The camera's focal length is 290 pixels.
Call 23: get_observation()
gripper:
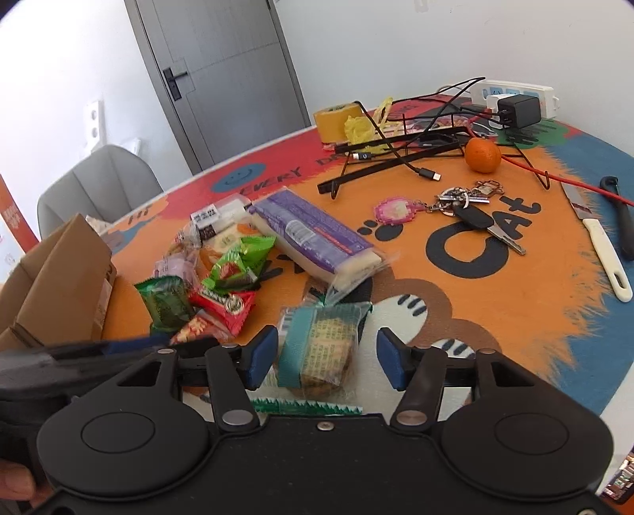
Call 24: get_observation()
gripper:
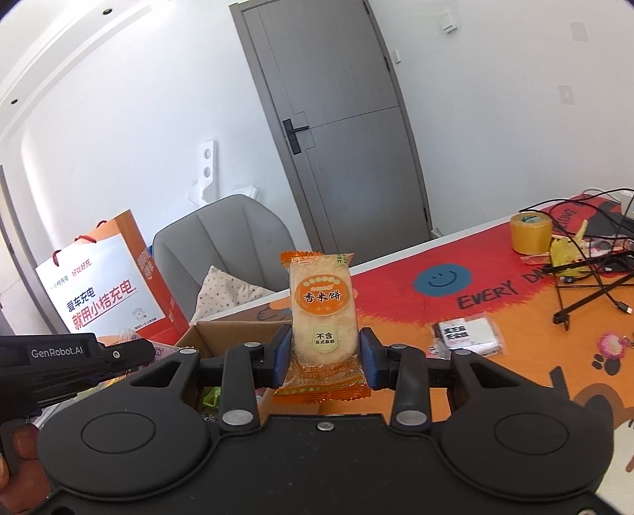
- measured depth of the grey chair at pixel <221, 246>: 96.9 cm
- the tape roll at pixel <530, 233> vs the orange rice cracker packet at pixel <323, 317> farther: the tape roll
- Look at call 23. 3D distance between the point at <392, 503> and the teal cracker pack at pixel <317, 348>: 10.2 cm
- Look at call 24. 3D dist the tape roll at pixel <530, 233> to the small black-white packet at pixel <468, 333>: 24.2 cm
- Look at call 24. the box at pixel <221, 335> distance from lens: 33.5 cm
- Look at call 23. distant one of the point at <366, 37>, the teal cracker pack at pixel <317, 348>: the point at <366, 37>
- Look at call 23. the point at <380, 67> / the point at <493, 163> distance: 83.9 cm
